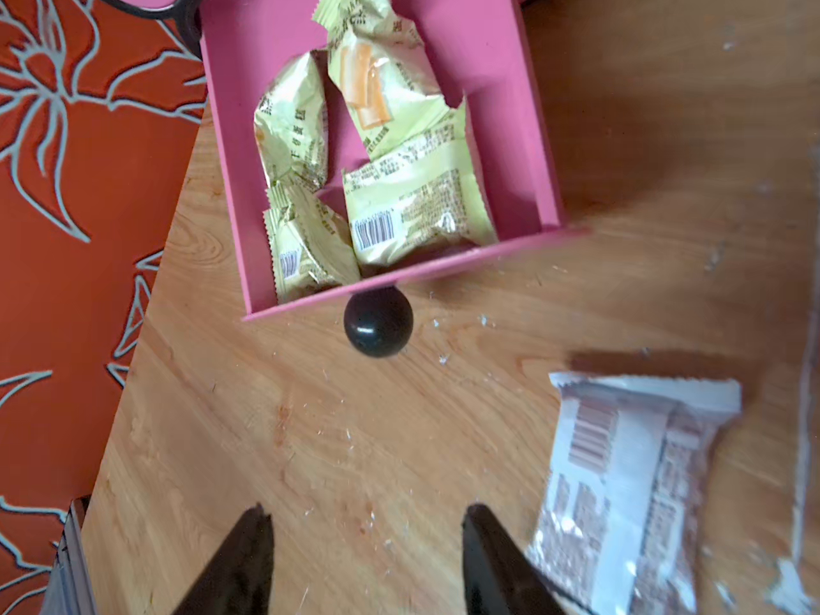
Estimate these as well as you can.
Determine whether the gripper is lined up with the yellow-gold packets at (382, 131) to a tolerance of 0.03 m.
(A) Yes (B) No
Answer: (B)
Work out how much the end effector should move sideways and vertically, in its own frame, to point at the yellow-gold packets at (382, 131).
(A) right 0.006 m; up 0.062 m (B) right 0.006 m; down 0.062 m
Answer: (A)
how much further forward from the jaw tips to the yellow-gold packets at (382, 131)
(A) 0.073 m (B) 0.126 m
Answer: (B)
